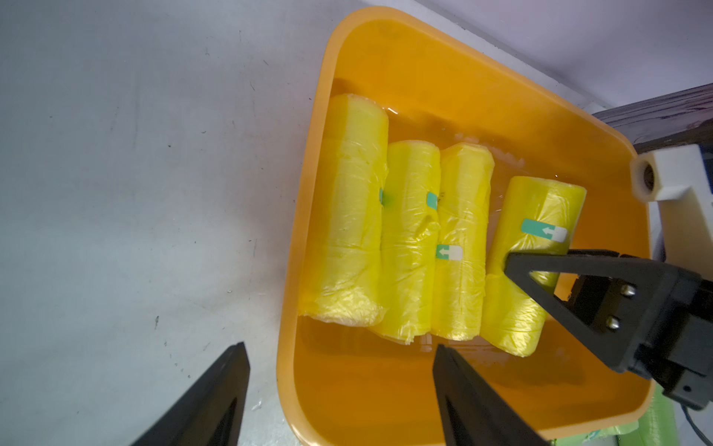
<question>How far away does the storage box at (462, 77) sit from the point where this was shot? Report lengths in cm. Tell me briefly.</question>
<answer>Around 19.6 centimetres.</answer>
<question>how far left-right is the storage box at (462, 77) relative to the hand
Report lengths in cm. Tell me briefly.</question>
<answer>I'd say 8.7 centimetres right.</answer>
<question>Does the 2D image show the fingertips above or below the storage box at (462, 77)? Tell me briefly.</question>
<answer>The fingertips appear below the storage box at (462, 77) in the 2D image.</answer>
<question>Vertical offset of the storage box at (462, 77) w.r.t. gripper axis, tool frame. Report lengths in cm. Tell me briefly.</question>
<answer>Target offset 9.3 centimetres up.</answer>
